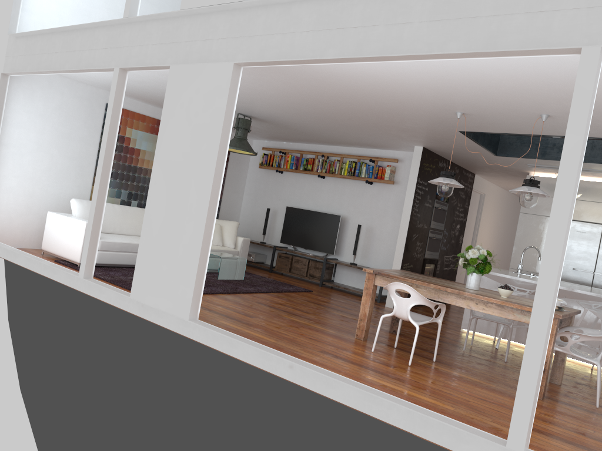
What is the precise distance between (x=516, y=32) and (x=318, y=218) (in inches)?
257

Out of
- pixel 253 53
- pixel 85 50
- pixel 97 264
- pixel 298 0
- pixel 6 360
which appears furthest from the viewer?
pixel 6 360

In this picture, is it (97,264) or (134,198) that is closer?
(97,264)

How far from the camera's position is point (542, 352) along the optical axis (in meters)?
2.64

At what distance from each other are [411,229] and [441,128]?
2060 mm

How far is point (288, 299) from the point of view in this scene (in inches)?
277

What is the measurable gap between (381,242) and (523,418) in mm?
6156

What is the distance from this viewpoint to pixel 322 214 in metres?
9.31

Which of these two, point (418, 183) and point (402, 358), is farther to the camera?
point (418, 183)

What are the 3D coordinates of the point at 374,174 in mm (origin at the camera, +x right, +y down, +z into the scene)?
(1246, -869, 8808)

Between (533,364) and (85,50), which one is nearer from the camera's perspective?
(533,364)

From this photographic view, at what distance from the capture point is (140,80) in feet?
22.1

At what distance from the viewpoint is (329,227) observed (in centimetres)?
919

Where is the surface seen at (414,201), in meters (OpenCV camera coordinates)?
(1.74, -0.36, 7.96)

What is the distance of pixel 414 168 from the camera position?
795 centimetres

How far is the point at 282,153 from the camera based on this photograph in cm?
1012

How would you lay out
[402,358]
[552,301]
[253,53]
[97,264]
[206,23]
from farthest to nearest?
[97,264]
[402,358]
[206,23]
[253,53]
[552,301]

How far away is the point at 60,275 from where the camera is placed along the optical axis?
218 inches

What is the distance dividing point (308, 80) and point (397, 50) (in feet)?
6.38

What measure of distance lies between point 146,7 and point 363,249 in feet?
17.4

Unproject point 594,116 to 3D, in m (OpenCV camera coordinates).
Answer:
(2.65, -0.98, 4.70)

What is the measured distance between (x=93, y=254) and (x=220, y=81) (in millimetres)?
2228

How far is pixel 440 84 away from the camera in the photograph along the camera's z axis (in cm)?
457
